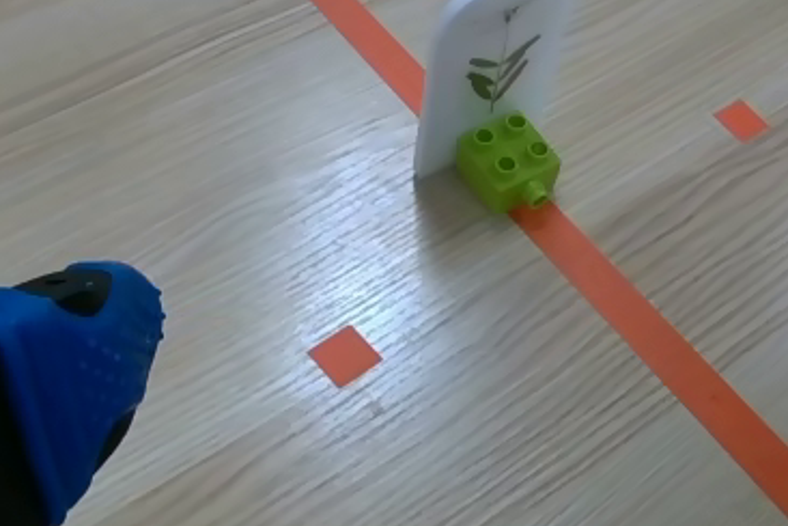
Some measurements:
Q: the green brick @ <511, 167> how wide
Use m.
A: 0.034 m.
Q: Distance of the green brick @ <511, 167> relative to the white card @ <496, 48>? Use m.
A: 0.051 m.
